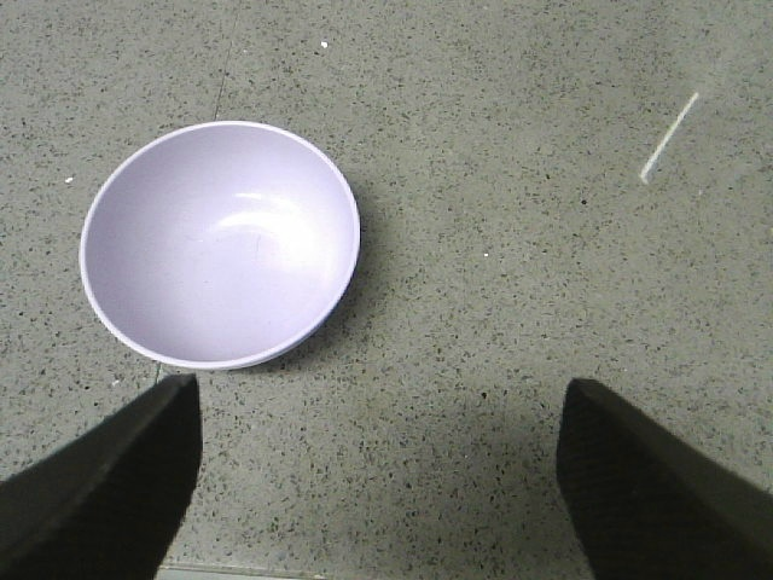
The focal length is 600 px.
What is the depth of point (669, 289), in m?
0.349
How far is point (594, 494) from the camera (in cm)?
10.3
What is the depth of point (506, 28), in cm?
43.1
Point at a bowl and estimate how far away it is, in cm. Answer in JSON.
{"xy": [221, 236], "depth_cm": 33.9}
